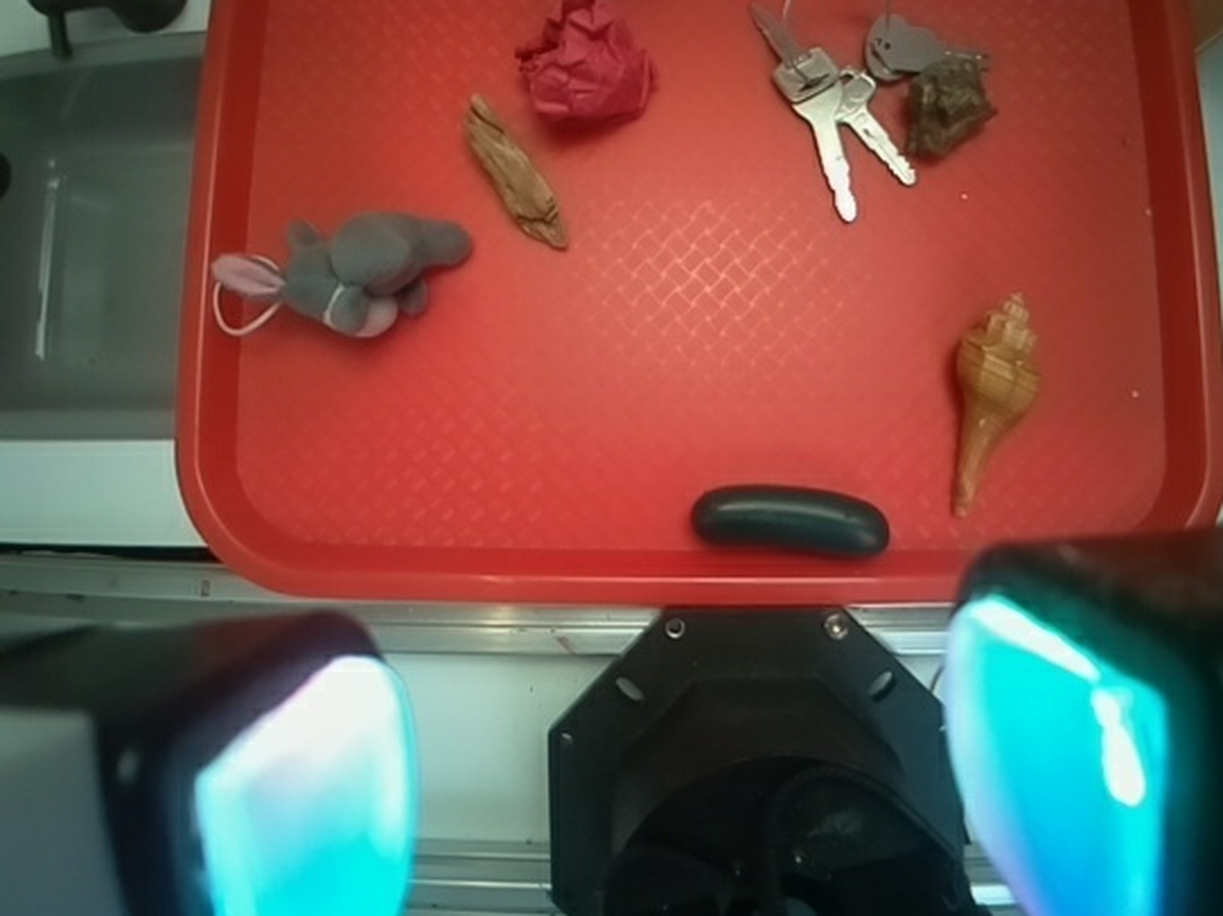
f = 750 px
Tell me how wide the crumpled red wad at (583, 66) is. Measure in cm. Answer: ~4.6cm
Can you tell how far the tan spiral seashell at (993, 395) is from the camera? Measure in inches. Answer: ~10.9in
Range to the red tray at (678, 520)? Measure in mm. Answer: ~288mm
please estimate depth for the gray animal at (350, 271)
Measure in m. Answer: ~0.261m
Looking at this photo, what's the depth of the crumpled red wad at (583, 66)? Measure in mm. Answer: ~261mm
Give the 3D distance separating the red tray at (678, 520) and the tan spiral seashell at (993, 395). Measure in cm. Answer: ~12.8cm
